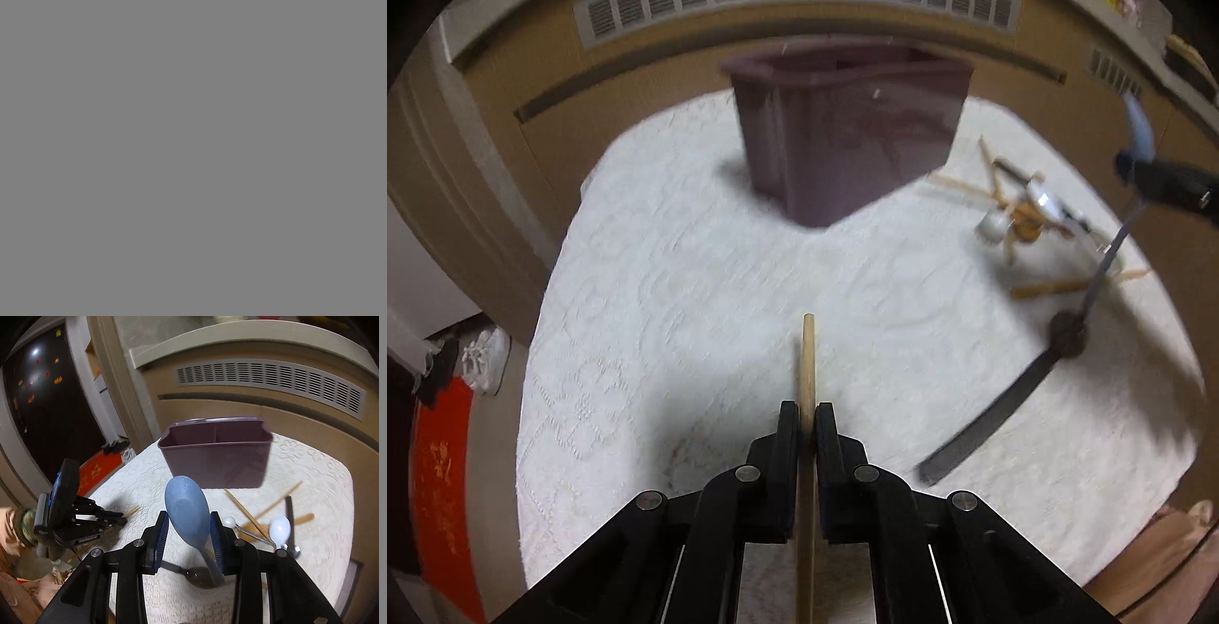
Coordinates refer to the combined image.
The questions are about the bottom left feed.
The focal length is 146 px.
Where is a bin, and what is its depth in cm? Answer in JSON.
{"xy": [215, 457], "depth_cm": 22.3}
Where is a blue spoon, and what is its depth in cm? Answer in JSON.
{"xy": [186, 505], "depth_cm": 11.6}
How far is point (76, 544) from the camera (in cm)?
14.2
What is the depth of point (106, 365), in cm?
41.0
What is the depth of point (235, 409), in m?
0.389
